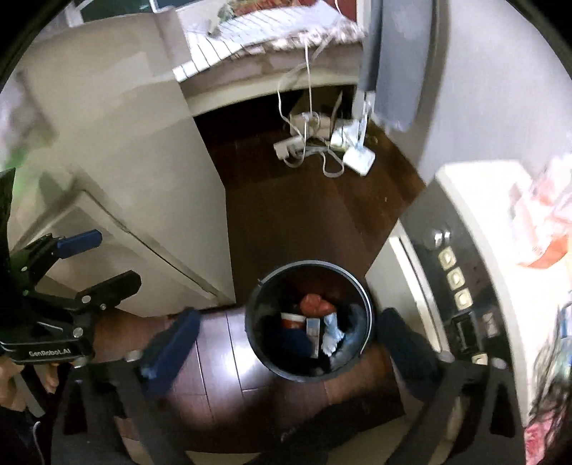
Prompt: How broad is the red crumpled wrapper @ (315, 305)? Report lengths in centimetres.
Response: 8.1 cm

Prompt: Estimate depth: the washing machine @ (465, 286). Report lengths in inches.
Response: 9.2 in

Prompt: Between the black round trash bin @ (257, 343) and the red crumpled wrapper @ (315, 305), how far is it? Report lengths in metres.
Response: 0.239 m

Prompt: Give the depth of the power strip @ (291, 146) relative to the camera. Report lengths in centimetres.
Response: 89.1 cm

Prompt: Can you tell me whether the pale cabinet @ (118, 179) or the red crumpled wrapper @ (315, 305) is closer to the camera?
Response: the pale cabinet

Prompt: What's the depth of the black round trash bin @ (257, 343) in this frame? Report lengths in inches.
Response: 14.8 in

